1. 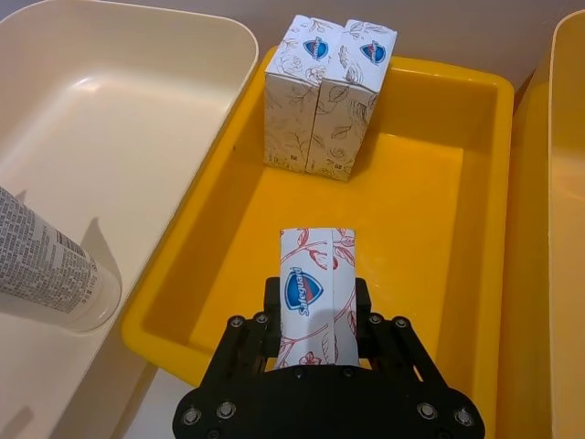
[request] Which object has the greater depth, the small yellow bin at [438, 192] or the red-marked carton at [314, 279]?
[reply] small yellow bin
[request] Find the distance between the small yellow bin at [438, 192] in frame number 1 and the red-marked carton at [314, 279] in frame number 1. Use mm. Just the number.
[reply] 174
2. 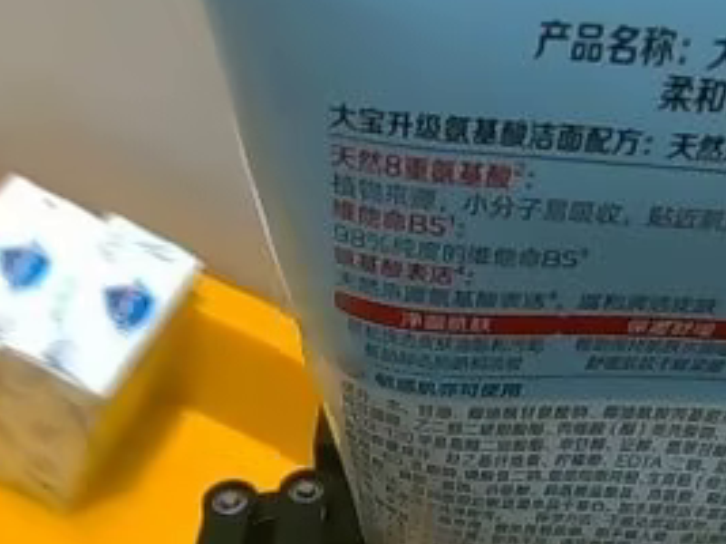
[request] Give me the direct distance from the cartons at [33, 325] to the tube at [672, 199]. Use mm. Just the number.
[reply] 294
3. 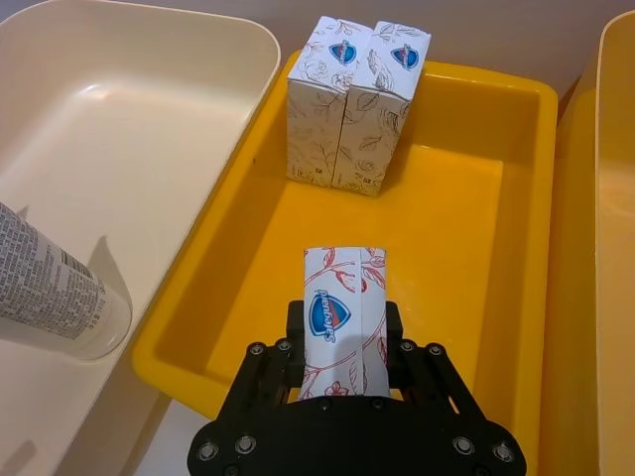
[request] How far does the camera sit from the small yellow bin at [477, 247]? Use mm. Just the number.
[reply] 271
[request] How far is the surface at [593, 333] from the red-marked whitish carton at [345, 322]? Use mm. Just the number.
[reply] 84
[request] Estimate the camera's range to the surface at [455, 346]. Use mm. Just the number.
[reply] 240
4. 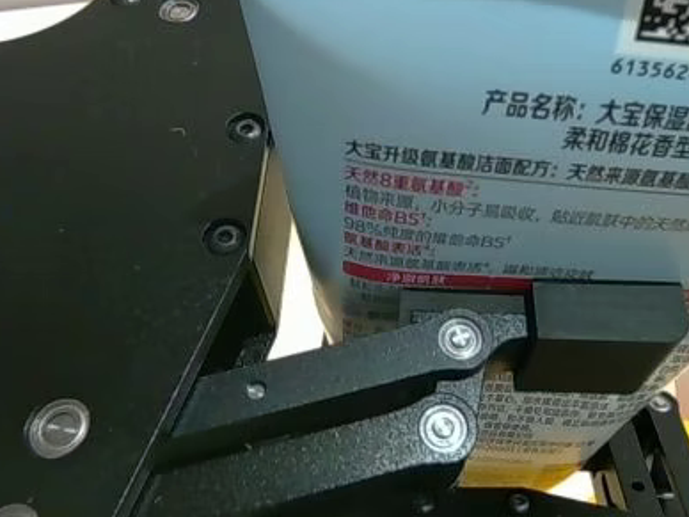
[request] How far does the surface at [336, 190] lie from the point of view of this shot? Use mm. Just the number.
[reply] 73
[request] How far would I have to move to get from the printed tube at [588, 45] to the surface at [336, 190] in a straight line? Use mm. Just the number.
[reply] 30
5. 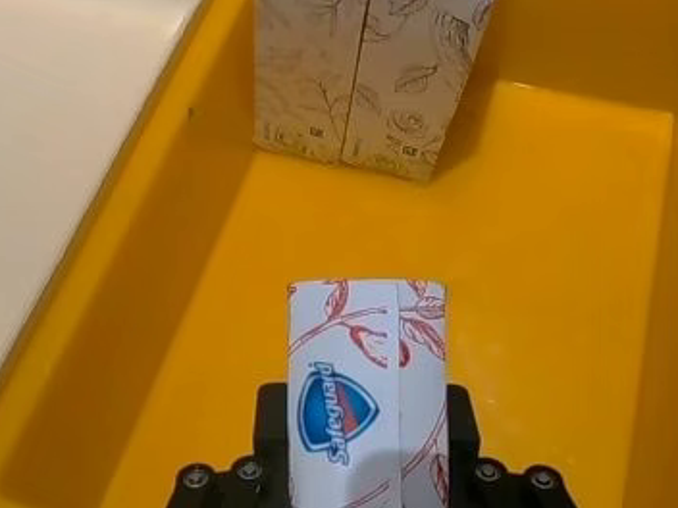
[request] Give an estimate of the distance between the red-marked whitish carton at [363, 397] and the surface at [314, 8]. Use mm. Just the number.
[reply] 129
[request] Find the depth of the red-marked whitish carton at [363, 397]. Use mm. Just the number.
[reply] 155
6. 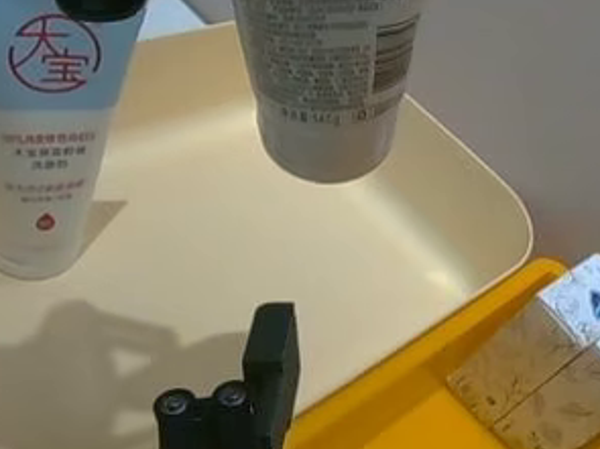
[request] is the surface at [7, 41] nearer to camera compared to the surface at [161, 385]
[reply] Yes.
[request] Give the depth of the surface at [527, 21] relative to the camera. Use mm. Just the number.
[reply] 433
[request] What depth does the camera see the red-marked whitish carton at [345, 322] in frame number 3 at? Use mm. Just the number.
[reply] 148
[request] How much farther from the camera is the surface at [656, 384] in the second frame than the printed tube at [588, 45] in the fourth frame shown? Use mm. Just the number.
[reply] 32
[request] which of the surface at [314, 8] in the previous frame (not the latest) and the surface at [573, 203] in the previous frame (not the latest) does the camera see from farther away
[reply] surface at [573, 203] in the previous frame (not the latest)
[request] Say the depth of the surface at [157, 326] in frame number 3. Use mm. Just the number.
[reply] 185
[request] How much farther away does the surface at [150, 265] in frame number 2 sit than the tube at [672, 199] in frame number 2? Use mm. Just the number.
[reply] 289
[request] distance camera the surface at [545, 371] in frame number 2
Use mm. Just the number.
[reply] 87
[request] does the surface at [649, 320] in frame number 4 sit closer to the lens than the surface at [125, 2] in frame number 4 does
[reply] Yes.
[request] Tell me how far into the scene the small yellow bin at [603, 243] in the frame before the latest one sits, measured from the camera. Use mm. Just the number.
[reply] 283
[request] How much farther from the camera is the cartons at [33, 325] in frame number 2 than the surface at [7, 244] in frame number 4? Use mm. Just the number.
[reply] 257
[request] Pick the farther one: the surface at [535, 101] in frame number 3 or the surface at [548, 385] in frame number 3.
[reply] surface at [535, 101] in frame number 3
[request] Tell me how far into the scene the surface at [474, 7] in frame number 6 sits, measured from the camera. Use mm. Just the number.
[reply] 458
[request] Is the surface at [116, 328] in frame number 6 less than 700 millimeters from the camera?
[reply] Yes.
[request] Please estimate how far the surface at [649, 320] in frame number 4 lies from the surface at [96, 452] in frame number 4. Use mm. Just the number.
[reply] 60
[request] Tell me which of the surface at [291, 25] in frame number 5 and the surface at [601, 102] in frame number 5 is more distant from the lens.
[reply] surface at [601, 102] in frame number 5
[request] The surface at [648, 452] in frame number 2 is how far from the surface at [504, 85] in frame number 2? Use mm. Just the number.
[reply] 46
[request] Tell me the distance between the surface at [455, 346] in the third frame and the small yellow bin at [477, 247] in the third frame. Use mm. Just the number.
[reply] 73
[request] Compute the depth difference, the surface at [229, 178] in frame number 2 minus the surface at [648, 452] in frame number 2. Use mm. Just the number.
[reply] 273
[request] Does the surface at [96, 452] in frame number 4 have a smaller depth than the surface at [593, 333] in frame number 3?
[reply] Yes.
